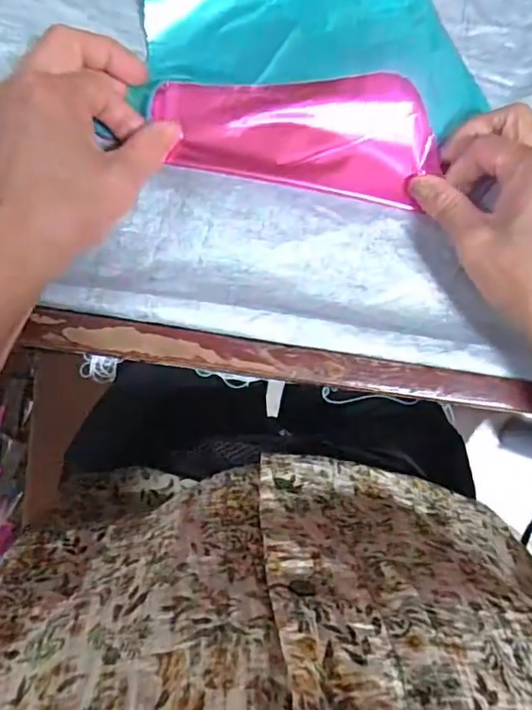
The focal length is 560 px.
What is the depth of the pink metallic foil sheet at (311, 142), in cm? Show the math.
Edge pixels: (151, 96), (438, 151)
Actual size ≈ 18.3 cm
Size in pixels = √((438 − 151)² + (151 − 96)²) = 292 px
Distance from the camera = focal length × actual size / size in pixels = 560 × 18.3 / 292 = 35.1 cm
